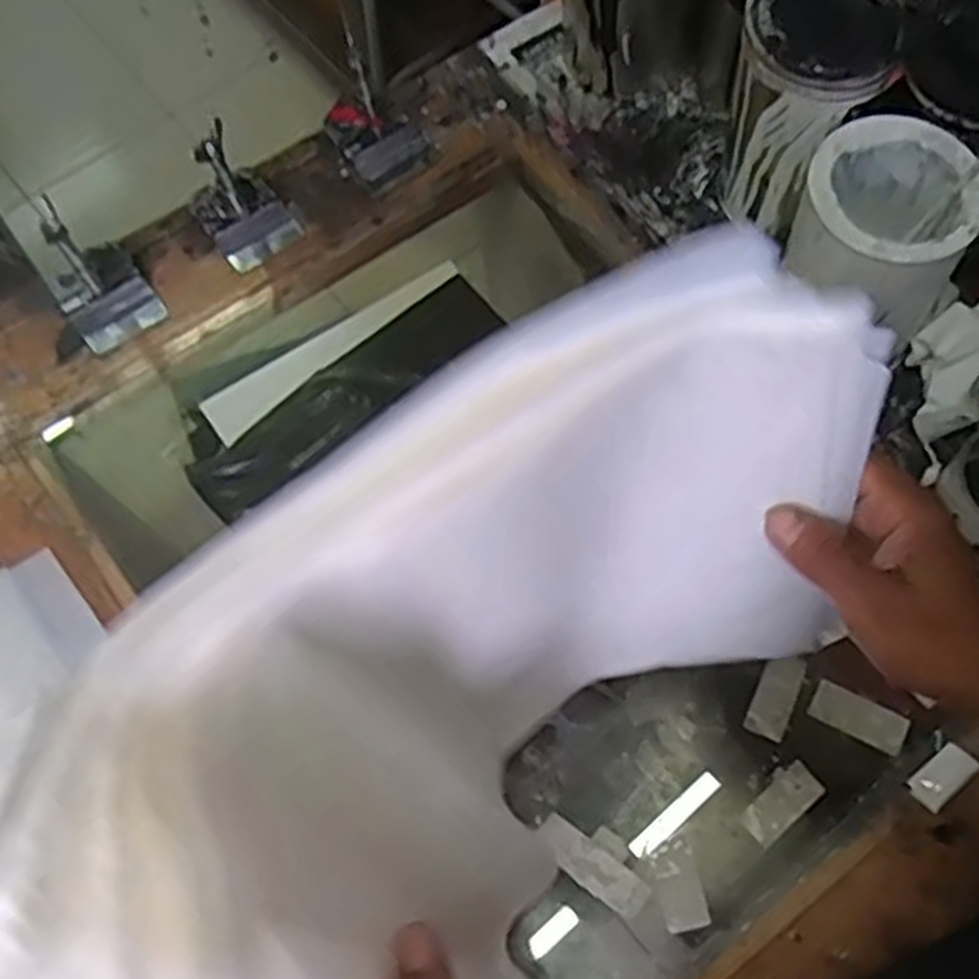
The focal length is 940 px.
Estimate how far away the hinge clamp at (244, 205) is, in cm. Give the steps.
Endpoints: (196, 145), (280, 251)
True size ≈ 10.1 cm
Size in pixels = √((280 − 196)² + (251 − 145)²) = 135 px
Depth = focal length × true size / size in pixels = 940 × 10.1 / 135 = 70.3 cm
